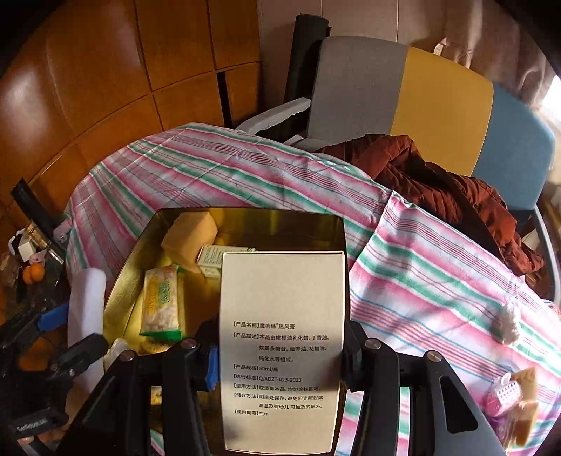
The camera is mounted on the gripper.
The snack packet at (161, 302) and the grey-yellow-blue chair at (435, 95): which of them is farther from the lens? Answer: the grey-yellow-blue chair
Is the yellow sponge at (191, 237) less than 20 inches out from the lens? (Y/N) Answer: Y
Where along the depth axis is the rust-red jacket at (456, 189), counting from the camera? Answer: ~14 inches
